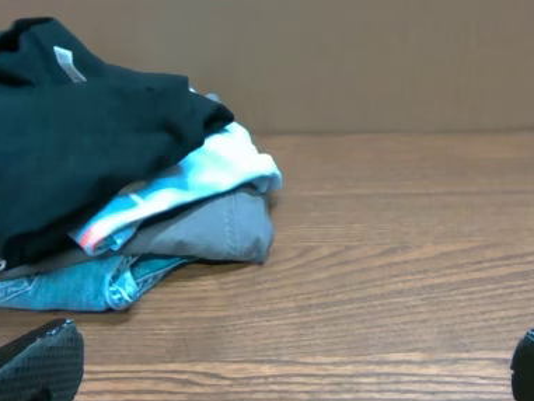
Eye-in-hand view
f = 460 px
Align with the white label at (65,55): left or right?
left

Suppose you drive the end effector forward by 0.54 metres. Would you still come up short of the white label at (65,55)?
no

